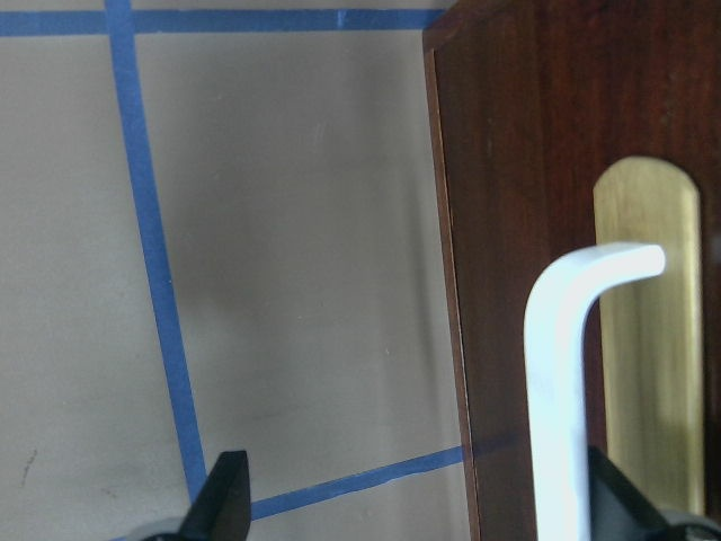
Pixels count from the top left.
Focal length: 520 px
How far does the white handle seen at (x=558, y=383) lie from the point of view of this shot? No need to be exact.

13 centimeters.

Give the pixel coordinates of a brass-coloured plate.

(x=649, y=337)

